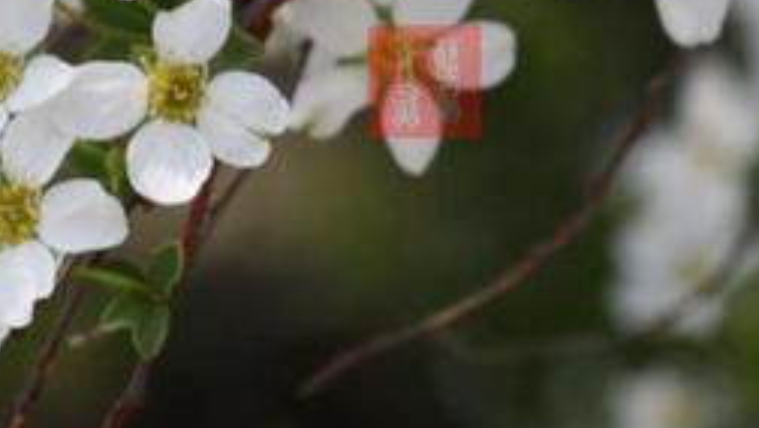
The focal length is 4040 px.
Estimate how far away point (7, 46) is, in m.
0.232
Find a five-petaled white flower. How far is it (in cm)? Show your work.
Pixel: (179, 103)
Opposite edges: (64, 128), (272, 85)
Size in pixels = sqrt((272 - 64)^2 + (128 - 85)^2) = 212 px
Physical size: about 1.2 cm
Depth = focal length * physical size / size in pixels = 4040 * 1.2 / 212 = 22.9 cm
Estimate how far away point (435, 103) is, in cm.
25.3
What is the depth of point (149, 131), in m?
0.230
